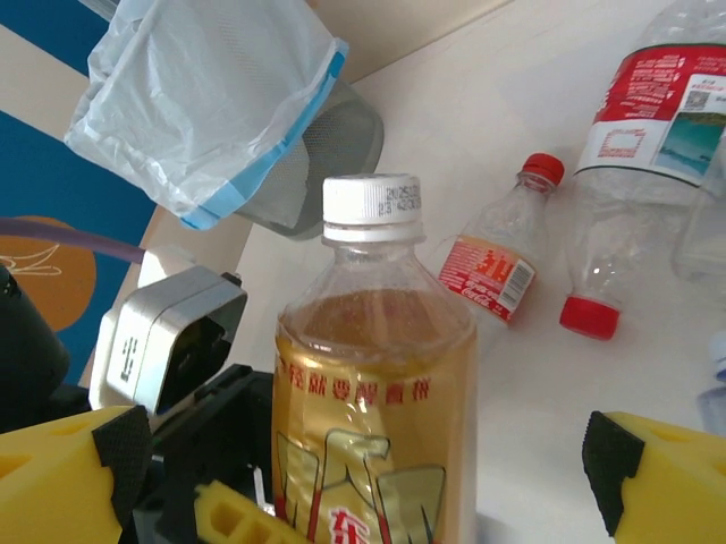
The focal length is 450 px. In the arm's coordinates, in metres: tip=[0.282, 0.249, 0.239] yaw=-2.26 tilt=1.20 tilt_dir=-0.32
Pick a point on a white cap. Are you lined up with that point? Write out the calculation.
White cap: pixel (371, 204)
Where the gripper would land if lowered straight down: (658, 512)
Error right in the picture ≈ 0.002 m
Error up in the picture ≈ 0.062 m
Picture right, in the arm's axes = (cos(yaw), sin(yaw)) = (cos(-2.26), sin(-2.26)) = (-0.636, -0.772)
Picture up, in the arm's axes = (-sin(yaw), cos(yaw)) = (0.772, -0.636)
Move = error right × picture right + error up × picture up = 0.002 × (-0.636, -0.772) + 0.062 × (0.772, -0.636) = (0.047, -0.041) m
Goal = tip + move = (0.282, 0.249) + (0.047, -0.041) = (0.329, 0.208) m
Distance to move = √(0.047² + (-0.041)²) = 0.062 m
Lined up (within 0.02 m)? 0.062 ≥ 0.02, so no
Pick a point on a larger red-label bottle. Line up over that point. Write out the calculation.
Larger red-label bottle: pixel (652, 112)
Where the gripper would land if lowered straight down: (658, 512)
Error right in the picture ≈ 0.078 m
Error up in the picture ≈ 0.209 m
Picture right, in the arm's axes = (cos(yaw), sin(yaw)) = (cos(-2.26), sin(-2.26)) = (-0.636, -0.772)
Picture up, in the arm's axes = (-sin(yaw), cos(yaw)) = (0.772, -0.636)
Move = error right × picture right + error up × picture up = 0.078 × (-0.636, -0.772) + 0.209 × (0.772, -0.636) = (0.112, -0.193) m
Goal = tip + move = (0.282, 0.249) + (0.112, -0.193) = (0.394, 0.056) m
Distance to move = √(0.112² + (-0.193)²) = 0.223 m
Lined up before moving (within 0.02 m)? 0.223 ≥ 0.02, so no
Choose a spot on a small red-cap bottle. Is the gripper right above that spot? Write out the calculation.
Small red-cap bottle: pixel (499, 255)
Where the gripper would land if lowered straight down: (658, 512)
Error right in the picture ≈ -0.035 m
Error up in the picture ≈ 0.154 m
Picture right, in the arm's axes = (cos(yaw), sin(yaw)) = (cos(-2.26), sin(-2.26)) = (-0.636, -0.772)
Picture up, in the arm's axes = (-sin(yaw), cos(yaw)) = (0.772, -0.636)
Move = error right × picture right + error up × picture up = -0.035 × (-0.636, -0.772) + 0.154 × (0.772, -0.636) = (0.141, -0.071) m
Goal = tip + move = (0.282, 0.249) + (0.141, -0.071) = (0.423, 0.178) m
Distance to move = √(0.141² + (-0.071)²) = 0.158 m
Lined up (within 0.02 m)? 0.158 ≥ 0.02, so no
